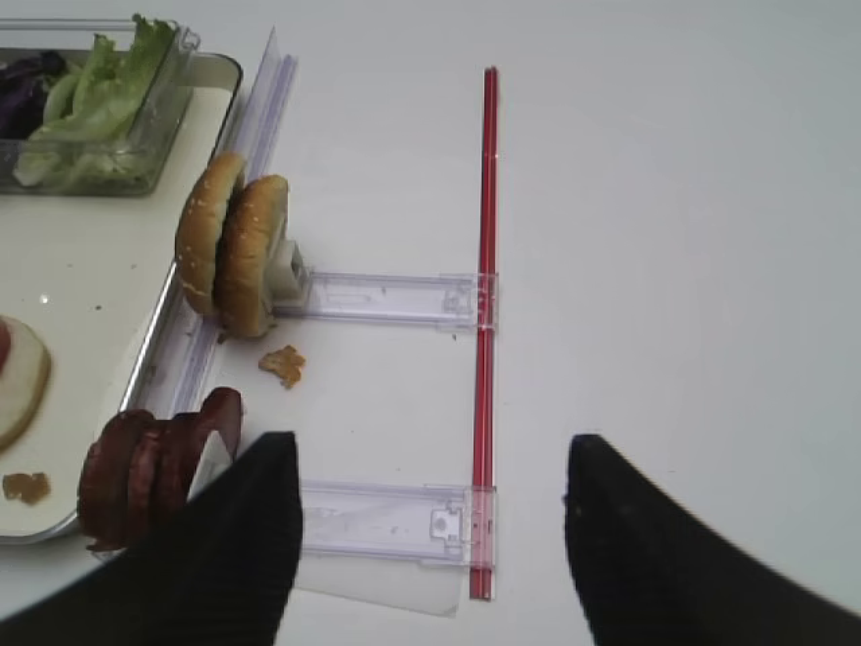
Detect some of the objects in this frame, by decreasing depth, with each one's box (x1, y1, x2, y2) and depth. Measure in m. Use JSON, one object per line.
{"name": "purple vegetable", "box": [0, 51, 66, 140], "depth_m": 0.457}
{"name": "green lettuce", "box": [13, 15, 174, 187], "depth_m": 0.446}
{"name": "clear plastic container", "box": [0, 20, 199, 196], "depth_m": 0.426}
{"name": "white tray", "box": [0, 55, 242, 544], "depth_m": 0.410}
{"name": "clear plastic holder", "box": [273, 271, 496, 331], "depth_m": 0.400}
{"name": "brown food crumb", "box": [258, 345, 305, 389], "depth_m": 0.374}
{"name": "brown sausage", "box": [0, 318, 12, 374], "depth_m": 0.362}
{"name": "bread bun", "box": [0, 316, 51, 450], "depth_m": 0.358}
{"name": "bread bun", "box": [215, 175, 289, 338], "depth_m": 0.332}
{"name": "brown food crumb", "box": [3, 472, 50, 505], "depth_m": 0.332}
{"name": "clear plastic holder", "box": [188, 432, 496, 571], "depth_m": 0.325}
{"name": "bread bun", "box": [175, 152, 246, 315], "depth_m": 0.317}
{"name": "red stick", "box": [470, 67, 498, 600], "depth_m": 0.308}
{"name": "brown sausage", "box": [153, 413, 198, 524], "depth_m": 0.284}
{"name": "brown sausage", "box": [126, 421, 168, 545], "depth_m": 0.282}
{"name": "brown sausage", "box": [78, 410, 155, 550], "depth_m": 0.270}

